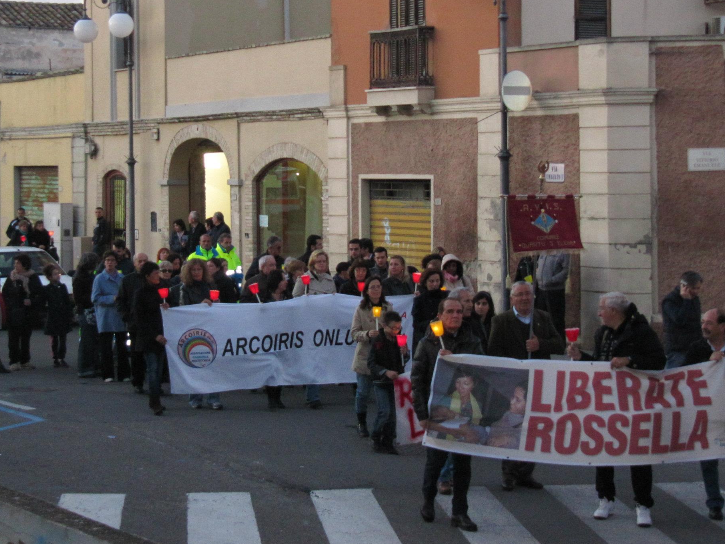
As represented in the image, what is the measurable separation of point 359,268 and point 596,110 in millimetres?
5861

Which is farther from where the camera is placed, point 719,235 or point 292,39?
point 292,39

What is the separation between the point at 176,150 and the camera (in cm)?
2531

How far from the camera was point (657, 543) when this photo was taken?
25.2 feet

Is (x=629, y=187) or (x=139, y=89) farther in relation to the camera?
(x=139, y=89)

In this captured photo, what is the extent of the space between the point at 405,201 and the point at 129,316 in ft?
26.2

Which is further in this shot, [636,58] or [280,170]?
[280,170]

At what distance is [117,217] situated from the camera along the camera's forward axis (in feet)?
92.6

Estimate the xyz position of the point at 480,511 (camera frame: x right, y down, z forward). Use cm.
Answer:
(93, 189, 847)

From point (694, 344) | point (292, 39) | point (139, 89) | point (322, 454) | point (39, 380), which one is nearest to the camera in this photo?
point (694, 344)

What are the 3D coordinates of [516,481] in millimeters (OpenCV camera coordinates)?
(1320, 1795, 9193)

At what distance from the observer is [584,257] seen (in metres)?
16.6

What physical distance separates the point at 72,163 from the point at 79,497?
21.6 metres

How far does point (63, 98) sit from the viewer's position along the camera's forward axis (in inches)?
1164

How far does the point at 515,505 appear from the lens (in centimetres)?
865

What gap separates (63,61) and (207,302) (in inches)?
1296

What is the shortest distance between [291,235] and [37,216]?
37.5 feet

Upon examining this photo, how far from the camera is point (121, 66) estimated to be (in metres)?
27.4

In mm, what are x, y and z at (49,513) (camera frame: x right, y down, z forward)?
(-1580, 1218, 5446)

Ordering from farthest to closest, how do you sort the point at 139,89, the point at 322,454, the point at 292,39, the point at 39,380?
the point at 139,89 > the point at 292,39 > the point at 39,380 > the point at 322,454

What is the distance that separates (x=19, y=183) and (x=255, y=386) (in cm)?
2167

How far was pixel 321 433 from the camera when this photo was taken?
438 inches

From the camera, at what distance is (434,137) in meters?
18.9
